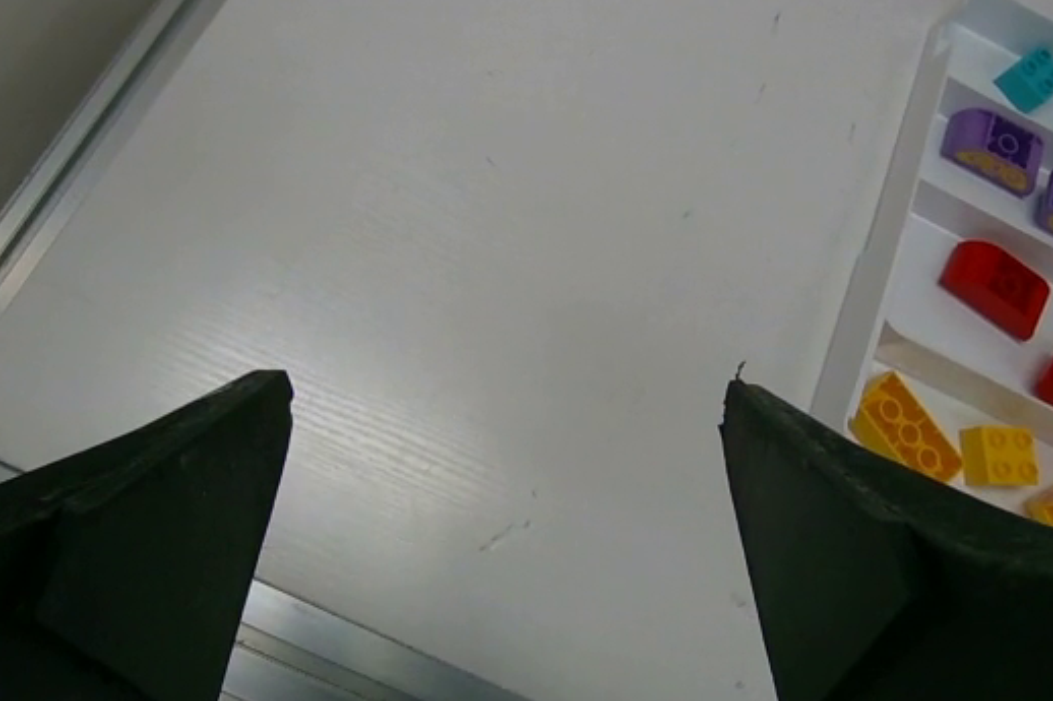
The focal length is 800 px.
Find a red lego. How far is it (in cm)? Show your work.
Pixel: (984, 277)
Endpoints: (951, 252), (1039, 315)
Span in the image = sqrt((1039 - 951)**2 + (315 - 252)**2) = 108 px
Real span ~ 6.1 cm
Depth = focal length * real span / span in the image = 800 * 6.1 / 108 = 45.2 cm
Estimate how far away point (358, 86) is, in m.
0.447
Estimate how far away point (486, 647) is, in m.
0.380
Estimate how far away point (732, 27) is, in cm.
50.7
